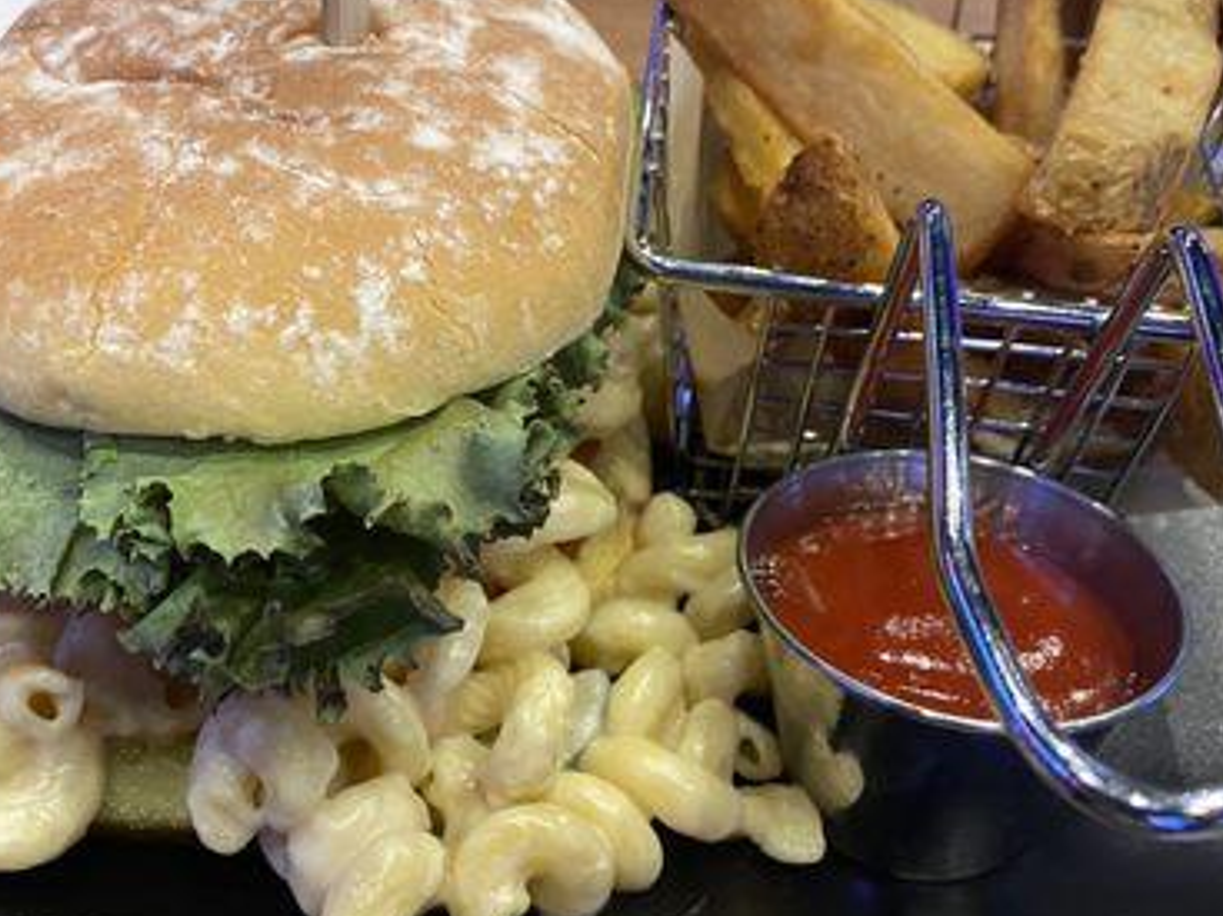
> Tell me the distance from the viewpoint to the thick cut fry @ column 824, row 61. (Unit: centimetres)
36 cm.
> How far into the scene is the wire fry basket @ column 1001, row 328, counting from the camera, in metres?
0.35 m.
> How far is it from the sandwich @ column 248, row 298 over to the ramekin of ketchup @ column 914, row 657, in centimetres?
11 cm.
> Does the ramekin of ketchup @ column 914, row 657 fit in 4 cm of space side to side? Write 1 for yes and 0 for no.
0
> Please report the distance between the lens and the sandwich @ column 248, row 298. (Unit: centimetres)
31 cm.
